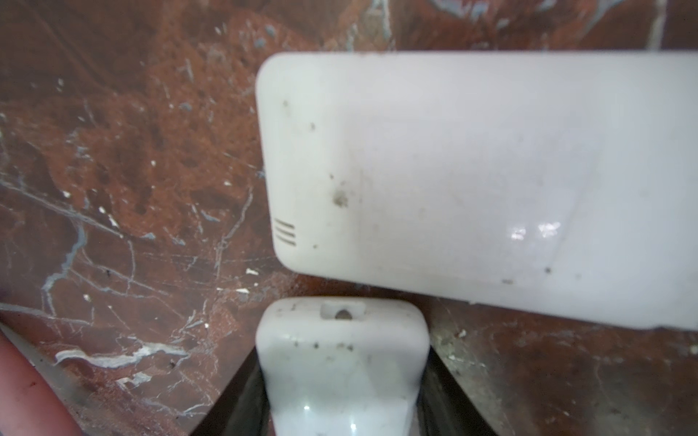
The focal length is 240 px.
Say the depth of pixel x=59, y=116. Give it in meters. 0.084 meters.
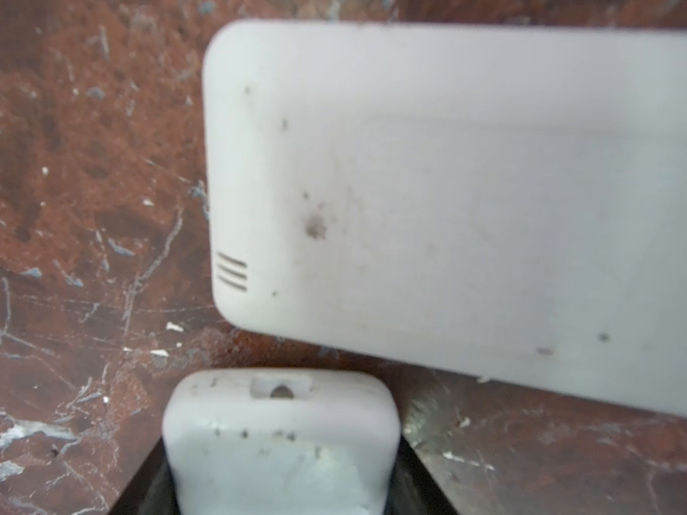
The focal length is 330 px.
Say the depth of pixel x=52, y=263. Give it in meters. 0.082 meters.
